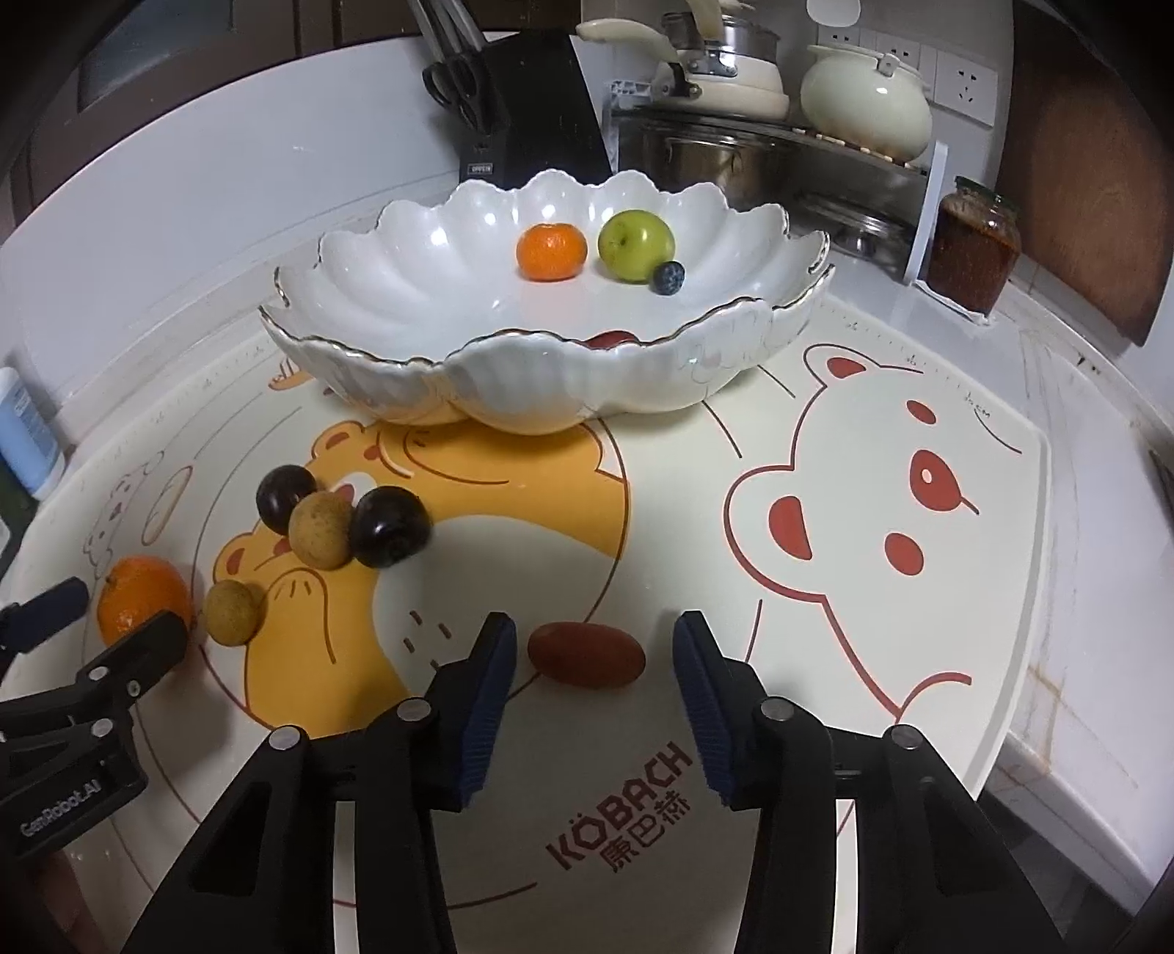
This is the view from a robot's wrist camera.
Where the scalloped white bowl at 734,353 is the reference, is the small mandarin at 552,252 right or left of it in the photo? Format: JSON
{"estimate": "left"}
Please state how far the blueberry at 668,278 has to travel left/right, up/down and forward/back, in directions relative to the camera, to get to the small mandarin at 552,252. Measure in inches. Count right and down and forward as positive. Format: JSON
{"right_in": -2.8, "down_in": -0.9, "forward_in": 0.3}
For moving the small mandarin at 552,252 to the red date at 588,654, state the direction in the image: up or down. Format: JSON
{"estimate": "down"}
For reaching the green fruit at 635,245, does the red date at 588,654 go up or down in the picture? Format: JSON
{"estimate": "up"}
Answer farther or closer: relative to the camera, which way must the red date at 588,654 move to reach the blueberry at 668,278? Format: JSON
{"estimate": "farther"}
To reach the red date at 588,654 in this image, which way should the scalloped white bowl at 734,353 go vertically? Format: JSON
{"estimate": "down"}
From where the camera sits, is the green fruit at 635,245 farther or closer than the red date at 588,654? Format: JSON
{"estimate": "farther"}
